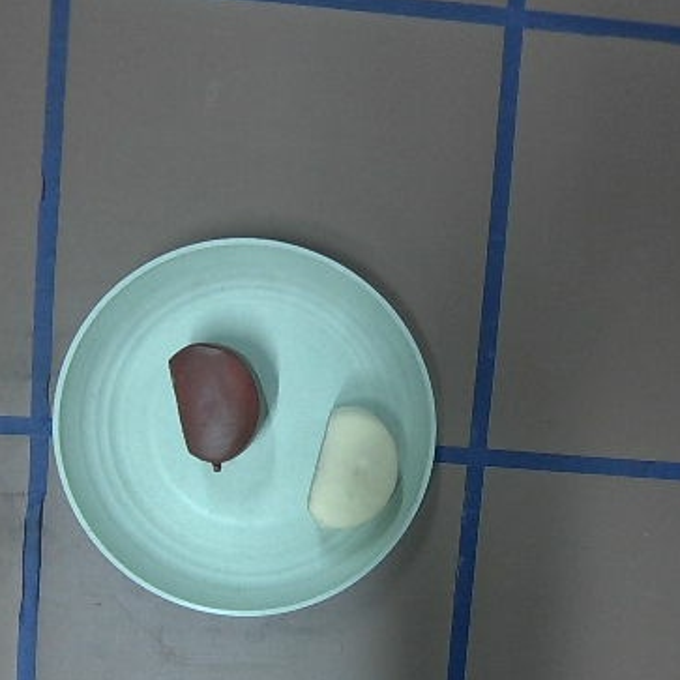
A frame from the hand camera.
The true width of the plate seen at [227, 542] is 20 cm.
The plate seen at [227, 542] sits 48 cm from the camera.
